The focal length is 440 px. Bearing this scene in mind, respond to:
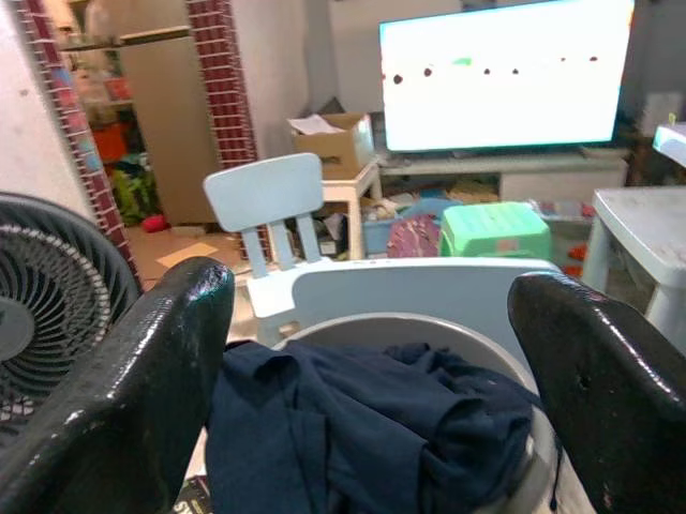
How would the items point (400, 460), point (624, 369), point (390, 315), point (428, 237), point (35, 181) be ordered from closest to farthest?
point (624, 369) < point (400, 460) < point (390, 315) < point (35, 181) < point (428, 237)

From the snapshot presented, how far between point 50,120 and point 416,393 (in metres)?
1.107

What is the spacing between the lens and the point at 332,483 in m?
0.303

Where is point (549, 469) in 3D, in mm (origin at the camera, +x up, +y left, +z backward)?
(-166, -157, -342)

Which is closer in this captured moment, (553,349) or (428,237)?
(553,349)

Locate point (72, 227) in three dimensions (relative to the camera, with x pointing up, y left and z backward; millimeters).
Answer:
(30, 288, -459)

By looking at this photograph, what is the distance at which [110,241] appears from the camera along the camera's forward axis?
476 millimetres

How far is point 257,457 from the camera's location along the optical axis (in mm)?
315

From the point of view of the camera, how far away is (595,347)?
0.237 ft

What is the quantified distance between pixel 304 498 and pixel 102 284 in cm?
33.1

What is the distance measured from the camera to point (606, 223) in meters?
1.225

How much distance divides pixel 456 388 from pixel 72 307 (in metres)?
0.415

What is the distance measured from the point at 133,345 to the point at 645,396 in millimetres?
74

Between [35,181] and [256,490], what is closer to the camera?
[256,490]

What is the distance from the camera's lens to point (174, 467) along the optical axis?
0.240 ft

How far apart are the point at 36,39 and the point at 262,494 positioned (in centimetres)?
117.8

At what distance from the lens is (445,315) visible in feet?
2.012

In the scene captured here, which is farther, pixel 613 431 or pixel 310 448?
pixel 310 448

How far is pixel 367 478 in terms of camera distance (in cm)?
29.4

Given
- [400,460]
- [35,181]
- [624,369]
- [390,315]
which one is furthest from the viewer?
[35,181]

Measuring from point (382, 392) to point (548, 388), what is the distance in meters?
0.292

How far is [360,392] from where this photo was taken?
14.32 inches

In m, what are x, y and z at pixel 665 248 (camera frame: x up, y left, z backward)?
(0.016, -0.690, -0.955)
